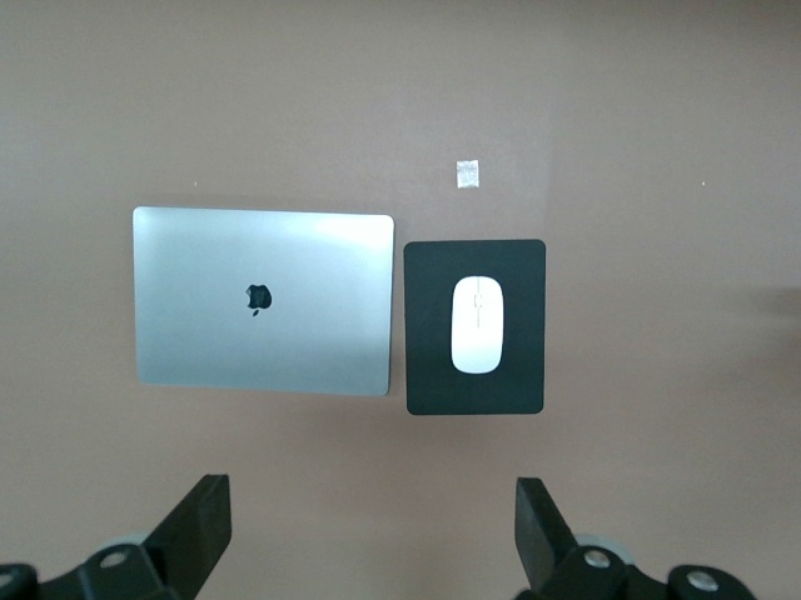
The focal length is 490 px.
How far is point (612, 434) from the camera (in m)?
0.583
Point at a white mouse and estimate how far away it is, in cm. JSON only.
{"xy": [477, 324], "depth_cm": 56.9}
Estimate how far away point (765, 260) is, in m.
0.554
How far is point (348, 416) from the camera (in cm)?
58.9
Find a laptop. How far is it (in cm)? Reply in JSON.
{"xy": [254, 299], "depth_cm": 56.1}
